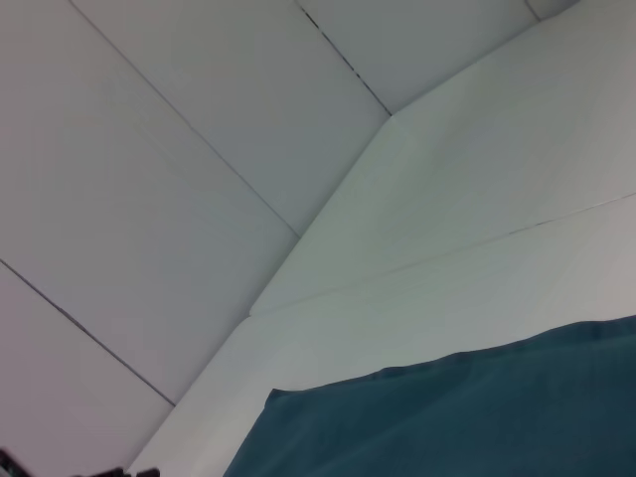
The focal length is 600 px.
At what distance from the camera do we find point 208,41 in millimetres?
1135

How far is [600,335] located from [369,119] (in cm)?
98.5

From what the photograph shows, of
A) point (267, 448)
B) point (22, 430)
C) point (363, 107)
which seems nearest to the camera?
point (267, 448)

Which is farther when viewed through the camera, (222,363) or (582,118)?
(222,363)

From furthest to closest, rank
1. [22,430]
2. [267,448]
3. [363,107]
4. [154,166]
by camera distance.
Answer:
1. [363,107]
2. [154,166]
3. [22,430]
4. [267,448]

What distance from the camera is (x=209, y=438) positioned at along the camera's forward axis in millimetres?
751

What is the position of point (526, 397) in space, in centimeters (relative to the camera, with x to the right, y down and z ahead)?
(12.9, 9.9, 38.6)

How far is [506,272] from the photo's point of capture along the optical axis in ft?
1.743

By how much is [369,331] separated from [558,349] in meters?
0.266

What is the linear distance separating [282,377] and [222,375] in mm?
215

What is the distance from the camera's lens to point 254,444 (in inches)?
24.28

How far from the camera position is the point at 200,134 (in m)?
1.089

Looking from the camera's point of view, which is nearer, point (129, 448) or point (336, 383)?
point (336, 383)

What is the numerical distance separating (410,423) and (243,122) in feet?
2.639

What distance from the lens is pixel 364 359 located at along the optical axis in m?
0.600

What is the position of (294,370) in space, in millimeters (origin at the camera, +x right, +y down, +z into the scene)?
(-34, 153, 712)

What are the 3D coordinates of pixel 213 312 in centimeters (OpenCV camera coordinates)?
(-19.0, 12.3, 103.5)

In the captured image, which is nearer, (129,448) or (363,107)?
(129,448)

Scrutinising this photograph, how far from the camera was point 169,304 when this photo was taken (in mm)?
999

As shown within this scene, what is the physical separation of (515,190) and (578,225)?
142 millimetres

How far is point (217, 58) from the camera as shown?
3.732 ft

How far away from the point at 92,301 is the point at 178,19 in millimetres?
536

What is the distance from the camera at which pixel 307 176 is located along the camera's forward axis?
3.925ft
